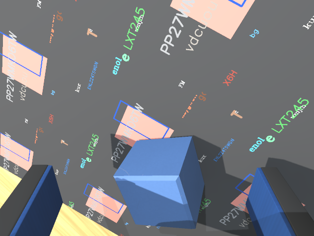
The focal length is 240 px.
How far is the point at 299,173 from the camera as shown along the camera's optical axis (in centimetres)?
9.0

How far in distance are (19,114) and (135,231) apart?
0.300 feet

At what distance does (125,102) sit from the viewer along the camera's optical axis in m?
0.10

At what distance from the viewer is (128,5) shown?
7.8 centimetres

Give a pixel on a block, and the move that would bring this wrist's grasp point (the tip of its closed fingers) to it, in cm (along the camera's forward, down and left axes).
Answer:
[162,182], offset (-1.0, -0.4, -0.3)

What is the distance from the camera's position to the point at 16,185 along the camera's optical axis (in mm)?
187

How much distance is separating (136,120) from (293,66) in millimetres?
60

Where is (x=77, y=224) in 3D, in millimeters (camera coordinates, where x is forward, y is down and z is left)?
(188, 84, 62)

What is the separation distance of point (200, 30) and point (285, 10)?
0.94 inches

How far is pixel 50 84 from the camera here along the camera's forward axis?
10.5 cm

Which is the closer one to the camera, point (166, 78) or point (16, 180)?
point (166, 78)

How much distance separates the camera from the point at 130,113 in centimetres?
10.0

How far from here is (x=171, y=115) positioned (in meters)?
0.09

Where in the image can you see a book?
[157,89]

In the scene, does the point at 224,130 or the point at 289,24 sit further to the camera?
the point at 224,130

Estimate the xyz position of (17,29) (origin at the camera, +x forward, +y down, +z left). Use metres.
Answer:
(0.096, -0.036, 0.056)

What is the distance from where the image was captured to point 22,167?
0.14 meters

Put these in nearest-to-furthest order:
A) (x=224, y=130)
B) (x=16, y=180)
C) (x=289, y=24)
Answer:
(x=289, y=24)
(x=224, y=130)
(x=16, y=180)

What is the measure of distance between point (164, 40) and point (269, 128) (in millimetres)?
48
